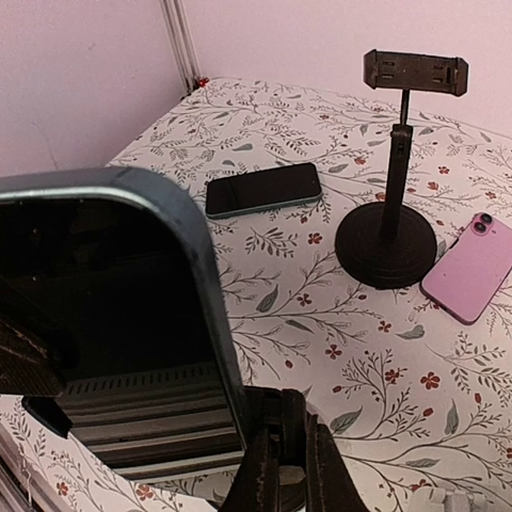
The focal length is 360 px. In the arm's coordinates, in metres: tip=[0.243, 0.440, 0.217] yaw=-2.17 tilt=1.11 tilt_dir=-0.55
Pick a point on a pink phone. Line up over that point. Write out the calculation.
Pink phone: at (472, 271)
Spot straight below the gripper: (321, 476)
Offset right in the image ≈ 0.171 m
Offset up in the image ≈ 0.181 m
Image right, in the arm's axes = (cos(yaw), sin(yaw)) = (cos(-2.17), sin(-2.17)) = (-0.564, -0.826)
Image up, in the arm's axes = (-sin(yaw), cos(yaw)) = (0.826, -0.564)
Move = offset right × image right + offset up × image up = 0.171 × (-0.564, -0.826) + 0.181 × (0.826, -0.564) = (0.053, -0.243) m
Goal = tip + move = (0.243, 0.440) + (0.053, -0.243) = (0.296, 0.197) m
Length of the move = √(0.053² + (-0.243)²) = 0.249 m
Already lined up (within 0.02 m)? 0.249 ≥ 0.02, so no
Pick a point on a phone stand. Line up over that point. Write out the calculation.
Phone stand: at (386, 245)
Spot straight below the gripper: (321, 476)
Offset right in the image ≈ 0.081 m
Offset up in the image ≈ 0.216 m
Image right, in the arm's axes = (cos(yaw), sin(yaw)) = (cos(-2.17), sin(-2.17)) = (-0.564, -0.826)
Image up, in the arm's axes = (-sin(yaw), cos(yaw)) = (0.826, -0.564)
Move = offset right × image right + offset up × image up = 0.081 × (-0.564, -0.826) + 0.216 × (0.826, -0.564) = (0.133, -0.189) m
Goal = tip + move = (0.243, 0.440) + (0.133, -0.189) = (0.376, 0.251) m
Length of the move = √(0.133² + (-0.189)²) = 0.231 m
Already lined up (within 0.02 m)? 0.231 ≥ 0.02, so no
